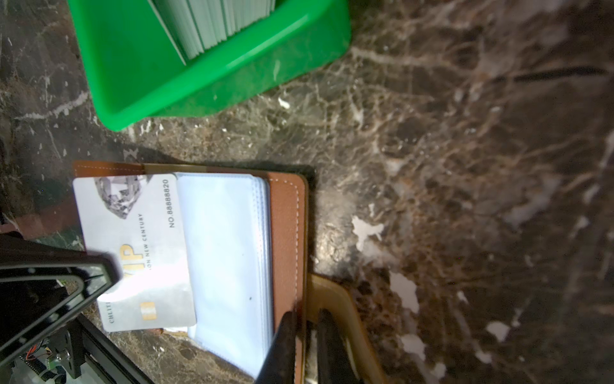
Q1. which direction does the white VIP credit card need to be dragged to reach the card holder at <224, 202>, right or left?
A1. Right

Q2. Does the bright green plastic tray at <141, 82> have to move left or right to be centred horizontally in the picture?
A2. Right

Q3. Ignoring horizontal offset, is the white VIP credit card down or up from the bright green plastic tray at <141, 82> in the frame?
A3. Down

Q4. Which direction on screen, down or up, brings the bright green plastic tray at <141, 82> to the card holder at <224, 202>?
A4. Down

